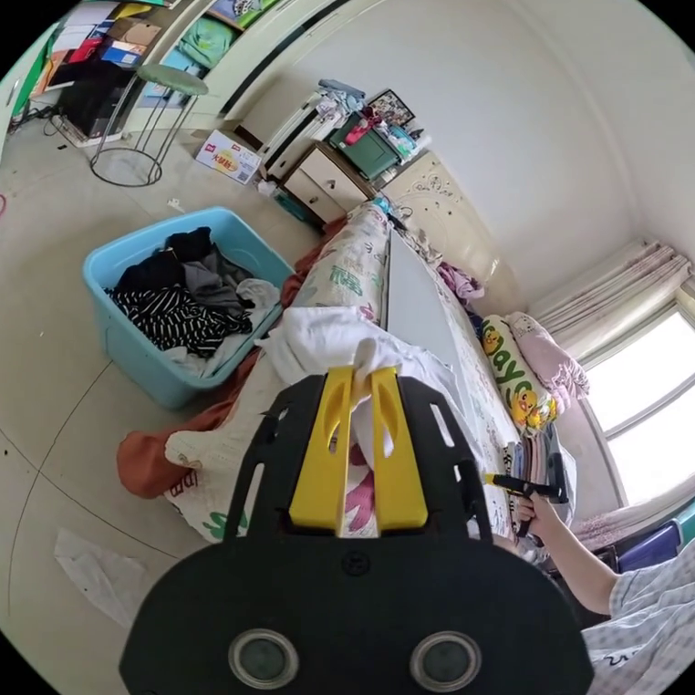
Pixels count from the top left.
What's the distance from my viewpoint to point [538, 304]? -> Around 2.30 m.
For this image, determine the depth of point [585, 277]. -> Around 1.95 m.
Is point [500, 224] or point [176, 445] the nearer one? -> Point [176, 445].
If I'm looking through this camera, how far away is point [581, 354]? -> Around 1.69 m.
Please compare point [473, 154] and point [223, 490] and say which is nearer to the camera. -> Point [223, 490].
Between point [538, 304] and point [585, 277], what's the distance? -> Around 0.64 m.
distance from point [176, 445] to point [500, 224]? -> Around 2.70 m.
